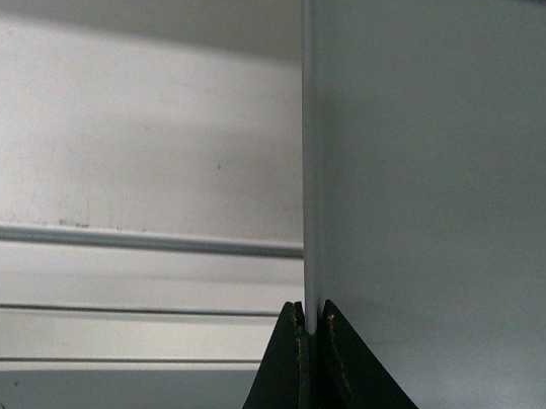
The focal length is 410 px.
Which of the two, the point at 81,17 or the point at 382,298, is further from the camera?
the point at 81,17

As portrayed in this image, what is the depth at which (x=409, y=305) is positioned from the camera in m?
0.107

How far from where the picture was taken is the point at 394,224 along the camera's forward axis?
0.379 ft

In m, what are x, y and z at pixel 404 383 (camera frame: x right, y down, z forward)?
(0.033, 0.045, 0.101)

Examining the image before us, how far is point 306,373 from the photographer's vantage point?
2.83 inches

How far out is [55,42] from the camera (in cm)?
23.8

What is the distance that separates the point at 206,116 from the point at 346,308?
168 millimetres

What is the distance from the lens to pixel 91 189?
0.209 m

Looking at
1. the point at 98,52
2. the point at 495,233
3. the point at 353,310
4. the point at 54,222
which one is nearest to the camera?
the point at 353,310

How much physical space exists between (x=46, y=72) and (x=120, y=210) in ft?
0.302

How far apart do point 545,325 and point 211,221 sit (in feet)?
0.497

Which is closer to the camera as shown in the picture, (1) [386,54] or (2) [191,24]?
(1) [386,54]

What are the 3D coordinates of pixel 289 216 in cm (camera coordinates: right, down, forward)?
(0.9, 0.7, 22.8)

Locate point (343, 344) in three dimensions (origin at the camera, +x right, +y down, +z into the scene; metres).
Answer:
(0.014, 0.027, 0.078)

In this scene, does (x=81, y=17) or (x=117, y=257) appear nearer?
(x=117, y=257)

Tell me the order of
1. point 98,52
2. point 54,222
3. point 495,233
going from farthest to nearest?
point 98,52 > point 54,222 > point 495,233

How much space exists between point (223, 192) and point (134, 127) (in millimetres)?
61

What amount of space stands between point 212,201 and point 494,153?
0.137 metres

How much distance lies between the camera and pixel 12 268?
0.195 m

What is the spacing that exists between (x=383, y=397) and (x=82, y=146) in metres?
0.201

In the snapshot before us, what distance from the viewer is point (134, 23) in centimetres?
25.5

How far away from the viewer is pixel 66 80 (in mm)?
229

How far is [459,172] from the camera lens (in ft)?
0.416
